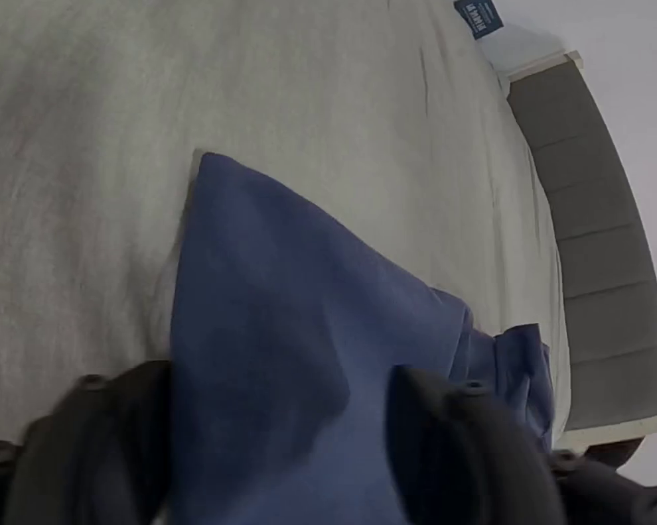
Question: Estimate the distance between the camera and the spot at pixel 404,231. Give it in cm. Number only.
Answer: 25.5

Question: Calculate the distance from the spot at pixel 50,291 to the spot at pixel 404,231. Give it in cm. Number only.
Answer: 21.6

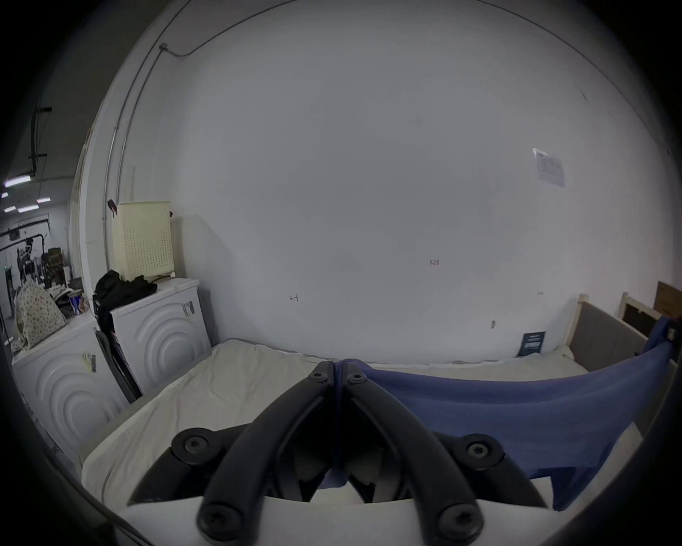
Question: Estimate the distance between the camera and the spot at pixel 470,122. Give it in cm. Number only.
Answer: 60.8

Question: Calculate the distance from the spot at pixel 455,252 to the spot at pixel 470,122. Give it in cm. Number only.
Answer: 60.5

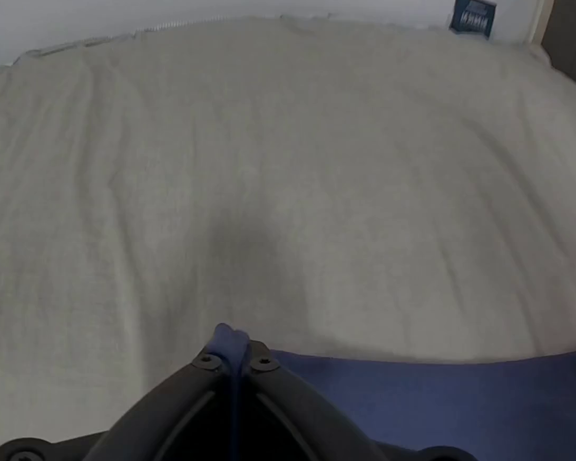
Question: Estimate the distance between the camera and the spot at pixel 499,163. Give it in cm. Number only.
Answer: 28.3

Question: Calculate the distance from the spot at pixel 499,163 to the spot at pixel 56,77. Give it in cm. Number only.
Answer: 65.3

